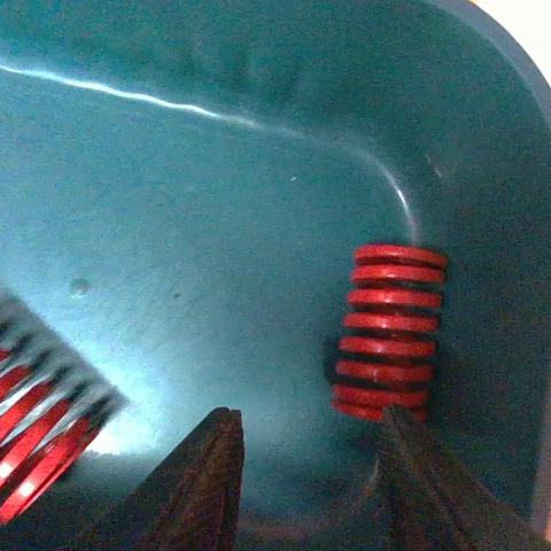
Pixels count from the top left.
### Set the gripper width for the short spring @ (392, 333): how wide is it, in mm? Just the number.
30

### Measure longest side of the short spring @ (392, 333). (Unit: mm) Just the number.
53

### In terms of depth, which comes first from the camera: the teal tray or the large spring @ (8, 441)?
large spring

